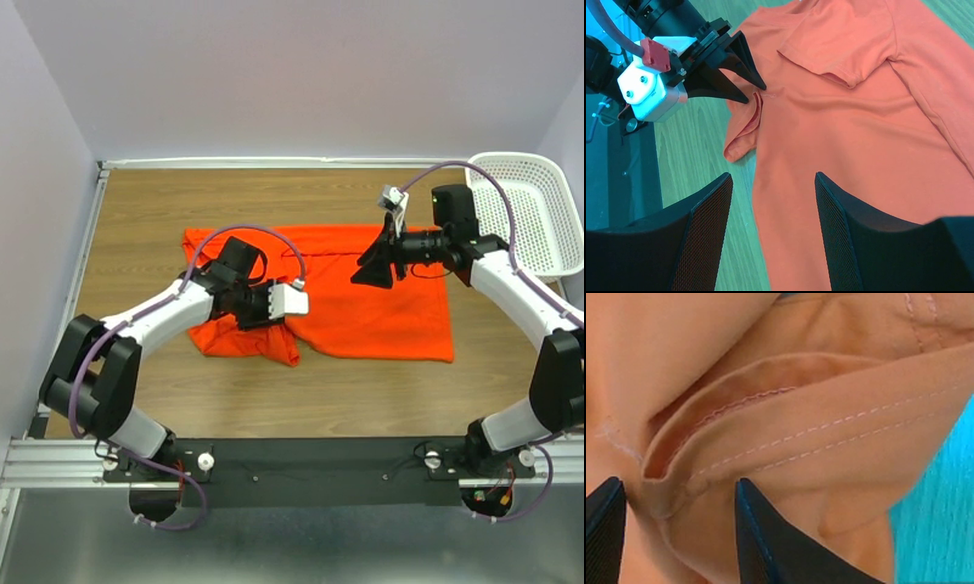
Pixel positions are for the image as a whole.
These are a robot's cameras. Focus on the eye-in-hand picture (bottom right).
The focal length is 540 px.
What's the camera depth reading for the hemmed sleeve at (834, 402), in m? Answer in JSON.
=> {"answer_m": 0.152}
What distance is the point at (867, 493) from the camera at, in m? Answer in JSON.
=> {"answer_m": 0.171}
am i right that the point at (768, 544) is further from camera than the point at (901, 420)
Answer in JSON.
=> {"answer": false}
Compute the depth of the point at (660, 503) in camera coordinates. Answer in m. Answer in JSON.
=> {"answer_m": 0.144}
